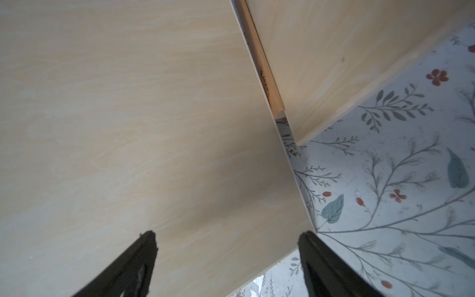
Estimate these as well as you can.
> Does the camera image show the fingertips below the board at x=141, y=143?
Yes.
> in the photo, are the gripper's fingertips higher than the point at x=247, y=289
Yes.
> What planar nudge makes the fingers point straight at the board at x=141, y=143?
7.9cm left; 2.4cm up.
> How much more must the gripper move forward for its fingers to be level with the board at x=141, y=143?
Approx. 6.7cm.
